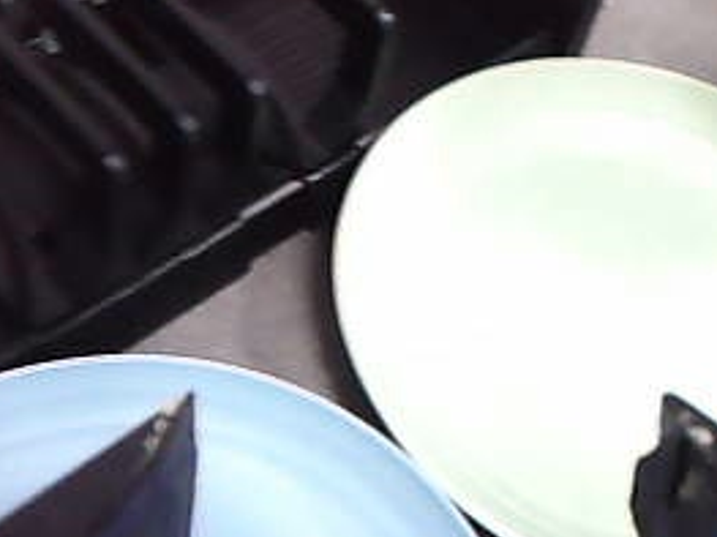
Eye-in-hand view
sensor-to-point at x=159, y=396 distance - 13.6 inches
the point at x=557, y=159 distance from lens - 17.3 inches
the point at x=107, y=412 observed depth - 13.5 inches
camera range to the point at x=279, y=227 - 15.5 inches
